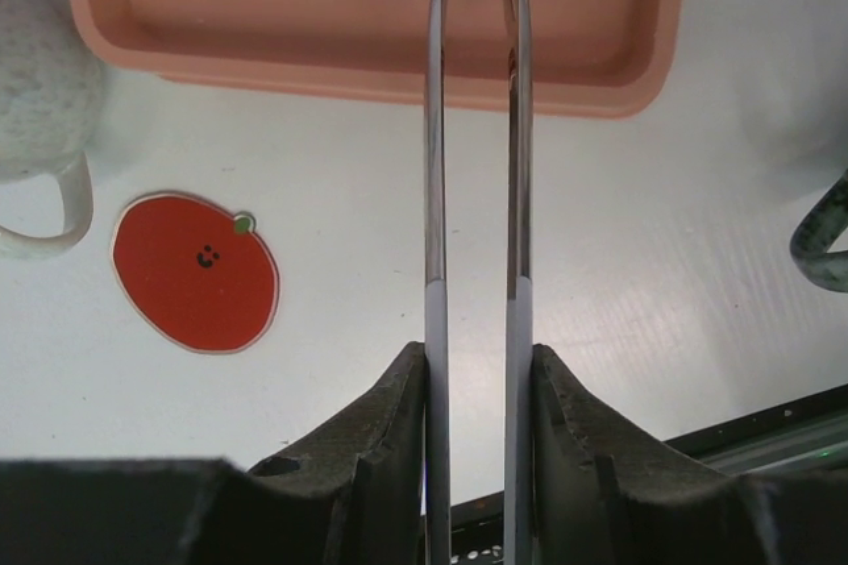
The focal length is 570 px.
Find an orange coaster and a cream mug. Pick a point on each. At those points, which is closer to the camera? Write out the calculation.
Orange coaster: pixel (190, 256), depth ≈ 28.1 cm
Cream mug: pixel (12, 69), depth ≈ 20.0 cm
Compare the depths: 20.0 < 28.1
Answer: cream mug
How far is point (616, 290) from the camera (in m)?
0.264
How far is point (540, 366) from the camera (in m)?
0.124
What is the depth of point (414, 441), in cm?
9.2
